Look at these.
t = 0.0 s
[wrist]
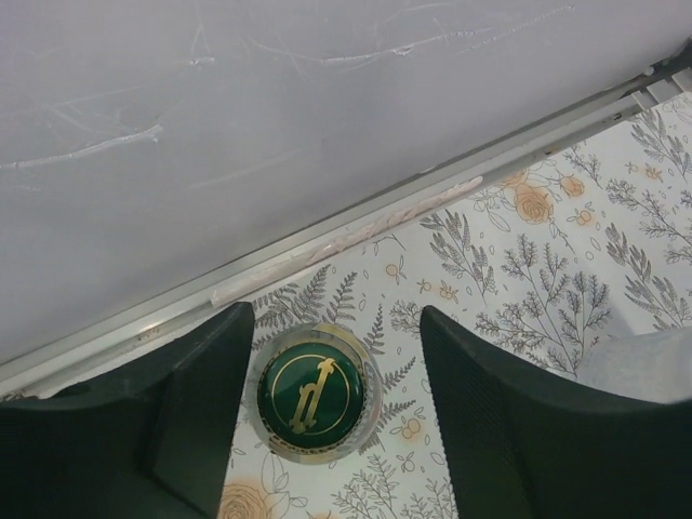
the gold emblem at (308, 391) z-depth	100 mm
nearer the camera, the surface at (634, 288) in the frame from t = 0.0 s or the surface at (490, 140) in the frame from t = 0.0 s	the surface at (634, 288) in the frame from t = 0.0 s
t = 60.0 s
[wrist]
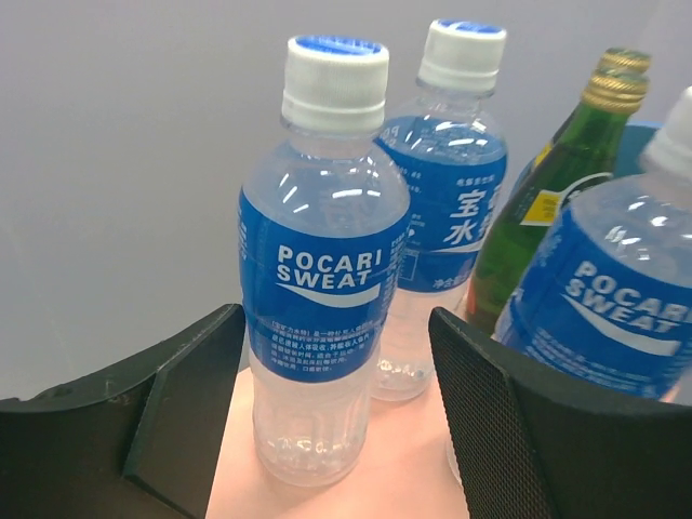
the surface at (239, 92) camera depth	431 mm
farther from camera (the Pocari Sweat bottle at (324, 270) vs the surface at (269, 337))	the surface at (269, 337)
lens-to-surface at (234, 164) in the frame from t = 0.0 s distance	219 mm
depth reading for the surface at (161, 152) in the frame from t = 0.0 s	185 mm
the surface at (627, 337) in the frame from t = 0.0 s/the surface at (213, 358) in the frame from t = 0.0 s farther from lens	the surface at (627, 337) in the frame from t = 0.0 s
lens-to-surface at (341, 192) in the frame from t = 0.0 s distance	317 mm
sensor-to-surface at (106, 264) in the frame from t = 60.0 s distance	488 mm
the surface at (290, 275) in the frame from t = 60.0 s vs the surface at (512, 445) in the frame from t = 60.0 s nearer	the surface at (512, 445) in the frame from t = 60.0 s
